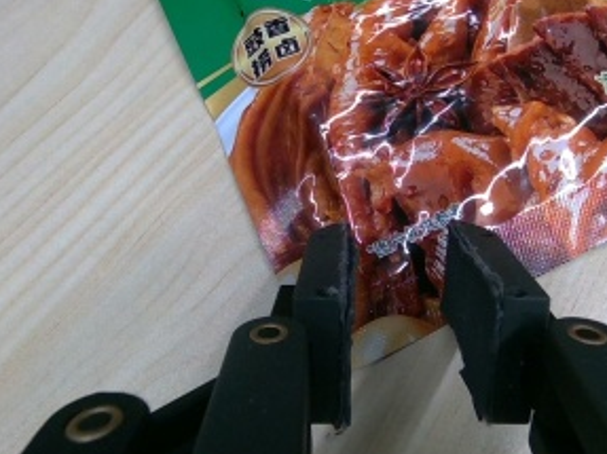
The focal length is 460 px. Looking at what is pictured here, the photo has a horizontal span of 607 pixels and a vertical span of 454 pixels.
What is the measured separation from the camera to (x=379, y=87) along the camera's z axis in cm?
12.8

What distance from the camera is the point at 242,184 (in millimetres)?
131

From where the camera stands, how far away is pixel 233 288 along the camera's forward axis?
0.120 metres

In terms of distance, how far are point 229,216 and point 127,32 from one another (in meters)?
0.079

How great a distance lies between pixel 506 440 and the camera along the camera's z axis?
0.316 ft

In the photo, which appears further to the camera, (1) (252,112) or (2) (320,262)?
(1) (252,112)

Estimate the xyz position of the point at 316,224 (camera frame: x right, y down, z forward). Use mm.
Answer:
(4, -1, 122)

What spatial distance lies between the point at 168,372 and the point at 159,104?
0.080 meters

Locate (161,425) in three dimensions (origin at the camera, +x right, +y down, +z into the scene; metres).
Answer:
(-0.019, 0.027, 0.066)

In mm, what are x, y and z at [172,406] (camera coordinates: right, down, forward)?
(-19, 26, 68)

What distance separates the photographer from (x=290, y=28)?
142 millimetres

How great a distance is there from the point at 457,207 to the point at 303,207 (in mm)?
41

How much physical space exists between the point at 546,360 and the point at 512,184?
2.39 inches

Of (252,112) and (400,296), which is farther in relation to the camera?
(252,112)

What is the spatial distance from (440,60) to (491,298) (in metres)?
0.085

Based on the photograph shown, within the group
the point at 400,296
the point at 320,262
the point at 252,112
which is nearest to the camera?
the point at 320,262

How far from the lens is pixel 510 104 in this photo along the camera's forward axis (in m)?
0.120

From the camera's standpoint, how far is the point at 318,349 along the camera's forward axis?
7.3 centimetres

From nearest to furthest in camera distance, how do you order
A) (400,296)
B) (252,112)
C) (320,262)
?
(320,262), (400,296), (252,112)

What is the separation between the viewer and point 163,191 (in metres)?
0.134

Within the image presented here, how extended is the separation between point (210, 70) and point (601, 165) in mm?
116

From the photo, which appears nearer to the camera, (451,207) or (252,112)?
(451,207)

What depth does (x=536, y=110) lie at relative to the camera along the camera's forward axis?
11.8 centimetres
